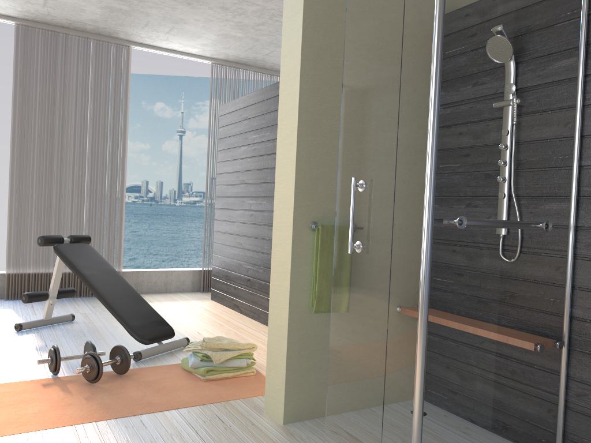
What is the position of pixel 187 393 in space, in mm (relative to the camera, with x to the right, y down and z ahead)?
(-587, 936, 2791)

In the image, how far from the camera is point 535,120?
6.45 feet

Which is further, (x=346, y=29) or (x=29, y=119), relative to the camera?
(x=29, y=119)

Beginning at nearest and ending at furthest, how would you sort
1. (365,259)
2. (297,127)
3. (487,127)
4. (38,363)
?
1. (487,127)
2. (365,259)
3. (297,127)
4. (38,363)

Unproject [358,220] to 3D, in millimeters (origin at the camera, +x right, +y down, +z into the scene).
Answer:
(251, -3, 2030)

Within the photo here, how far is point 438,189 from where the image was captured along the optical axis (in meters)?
1.72

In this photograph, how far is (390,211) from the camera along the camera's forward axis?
1.87 m

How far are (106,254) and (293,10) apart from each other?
3.91 m

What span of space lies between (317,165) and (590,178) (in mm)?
1170

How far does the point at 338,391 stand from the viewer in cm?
211

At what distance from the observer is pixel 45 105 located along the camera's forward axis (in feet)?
16.9

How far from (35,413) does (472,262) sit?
2.11 meters

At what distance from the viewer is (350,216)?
1.99 m

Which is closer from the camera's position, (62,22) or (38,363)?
(38,363)

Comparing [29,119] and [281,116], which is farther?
[29,119]

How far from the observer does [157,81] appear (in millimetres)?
34595

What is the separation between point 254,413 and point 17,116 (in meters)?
4.07

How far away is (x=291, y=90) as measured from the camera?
2.47 meters

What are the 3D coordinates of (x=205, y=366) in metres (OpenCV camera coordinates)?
(-0.53, 0.86, 3.03)

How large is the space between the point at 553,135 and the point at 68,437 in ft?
7.81

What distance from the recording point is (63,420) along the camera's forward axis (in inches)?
93.1

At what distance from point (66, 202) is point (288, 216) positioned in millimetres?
3682

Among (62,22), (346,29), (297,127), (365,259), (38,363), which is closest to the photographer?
(365,259)
